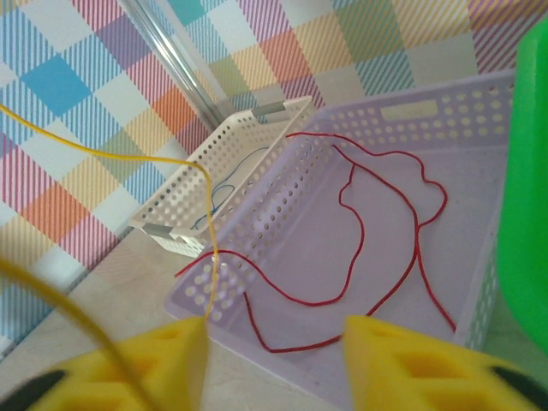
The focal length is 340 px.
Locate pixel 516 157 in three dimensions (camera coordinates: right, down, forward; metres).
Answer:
(0.162, -0.033, 0.219)

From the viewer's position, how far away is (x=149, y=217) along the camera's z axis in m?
0.545

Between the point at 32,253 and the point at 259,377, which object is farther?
the point at 32,253

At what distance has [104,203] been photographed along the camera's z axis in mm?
721

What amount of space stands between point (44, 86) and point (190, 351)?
2.424ft

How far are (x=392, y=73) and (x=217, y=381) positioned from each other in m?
0.496

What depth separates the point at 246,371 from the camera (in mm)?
320

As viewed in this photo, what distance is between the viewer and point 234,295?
1.246 feet

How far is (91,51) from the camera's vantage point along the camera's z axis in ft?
2.235

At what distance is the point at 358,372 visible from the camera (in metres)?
0.076

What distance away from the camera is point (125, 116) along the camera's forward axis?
738 millimetres

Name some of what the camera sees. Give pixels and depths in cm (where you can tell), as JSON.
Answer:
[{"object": "lilac basket", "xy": [282, 360]}, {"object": "white basket", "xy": [184, 201], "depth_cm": 59.1}]

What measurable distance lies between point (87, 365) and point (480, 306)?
21.2 centimetres

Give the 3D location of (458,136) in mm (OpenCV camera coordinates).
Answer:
(217, -81, 384)

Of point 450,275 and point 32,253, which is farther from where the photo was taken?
point 32,253

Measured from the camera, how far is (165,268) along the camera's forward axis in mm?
532

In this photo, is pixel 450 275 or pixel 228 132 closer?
pixel 450 275

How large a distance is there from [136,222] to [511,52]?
559 mm
